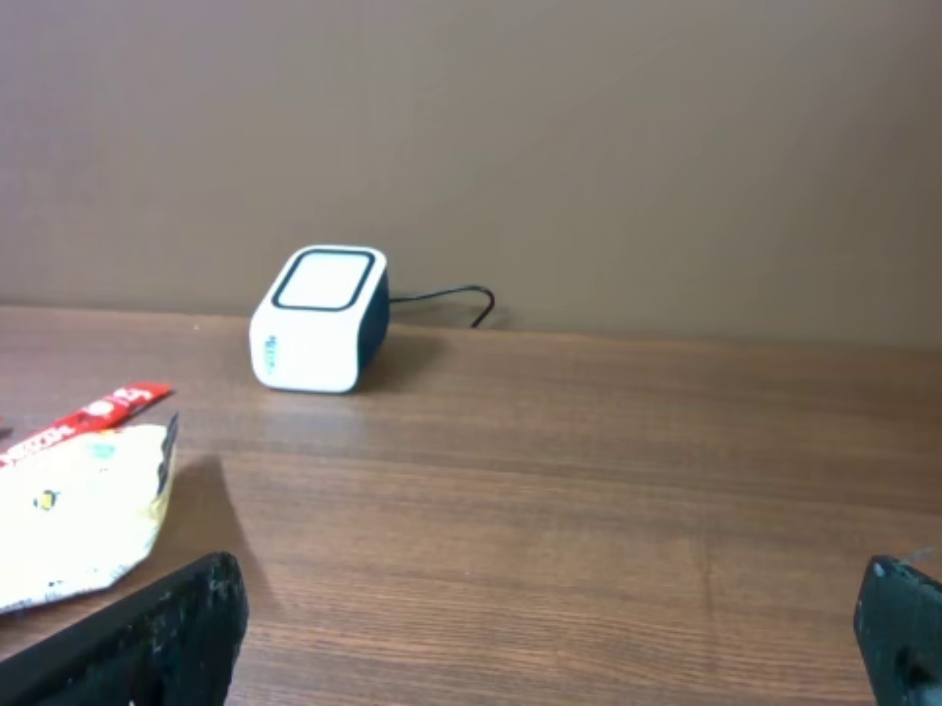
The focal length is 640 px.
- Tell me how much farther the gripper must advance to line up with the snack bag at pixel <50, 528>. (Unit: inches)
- 6.8 in
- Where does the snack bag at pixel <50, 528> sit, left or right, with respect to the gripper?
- left
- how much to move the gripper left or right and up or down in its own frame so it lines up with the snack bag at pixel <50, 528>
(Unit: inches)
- 9.8 in left, 5.4 in down
